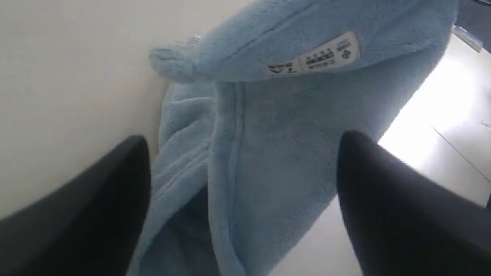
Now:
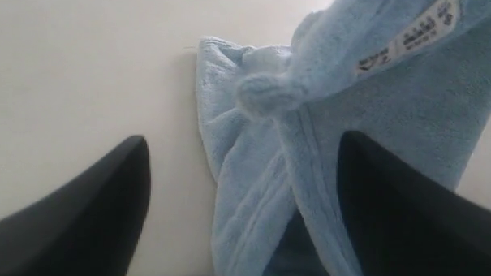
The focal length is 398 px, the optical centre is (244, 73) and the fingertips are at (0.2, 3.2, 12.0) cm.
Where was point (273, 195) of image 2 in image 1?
[200, 161]
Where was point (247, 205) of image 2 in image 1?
[176, 166]
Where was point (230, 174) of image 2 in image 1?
[174, 146]
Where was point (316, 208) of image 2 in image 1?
[221, 173]
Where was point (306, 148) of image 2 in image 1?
[232, 125]
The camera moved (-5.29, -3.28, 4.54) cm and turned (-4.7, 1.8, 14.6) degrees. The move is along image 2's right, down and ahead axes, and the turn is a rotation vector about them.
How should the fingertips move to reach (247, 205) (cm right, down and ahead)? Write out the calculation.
Match in image 1: (176, 166)
Lens distortion: small
Without the rotation = (176, 166) rotated by (4.7, -1.8, -14.6) degrees = (186, 148)
Disparity in x = 186 - 247 = -61 px
Pixels from centre = 186 - 244 = -58 px
Depth = (focal length * move right - pixels from centre * move ahead) / disparity = (398 * (-5.29) - (-58) * 4.54) / (-61) = (-2105.42 - (-263.32)) / (-61) = -1842.1 / (-61) = 30.2 cm
Right of the camera = (x - centre x) * depth / focal length = (247 - 244) * 30.2 / 398 = 0.2 cm
Down from the camera = (y - centre y) * depth / focal length = (205 - 73) * 30.2 / 398 = 10.0 cm
Offset = (right, down, depth) - fingertips = (0.2, 10.0, 30.2) - (0.2, 3.2, 12.0) = (0.0, 6.8, 18.2) cm
If I closed now, would that point be between the fingertips? no
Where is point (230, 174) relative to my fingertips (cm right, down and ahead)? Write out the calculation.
Match in image 1: (174, 146)
Lens distortion: small
Without the rotation = (174, 146) rotated by (4.7, -1.8, -14.6) degrees = (179, 130)
Disparity in x = 179 - 230 = -51 px
Pixels from centre = 179 - 244 = -65 px
Depth = (focal length * move right - pixels from centre * move ahead) / disparity = (398 * (-5.29) - (-65) * 4.54) / (-51) = (-2105.42 - (-295.1)) / (-51) = -1810.32 / (-51) = 35.5 cm
Right of the camera = (x - centre x) * depth / focal length = (230 - 244) * 35.5 / 398 = -1.2 cm
Down from the camera = (y - centre y) * depth / focal length = (174 - 73) * 35.5 / 398 = 9.0 cm
Offset = (right, down, depth) - fingertips = (-1.2, 9.0, 35.5) - (0.2, 3.2, 12.0) = (-1.4, 5.8, 23.5) cm
If I closed now, would that point be between the fingertips? no
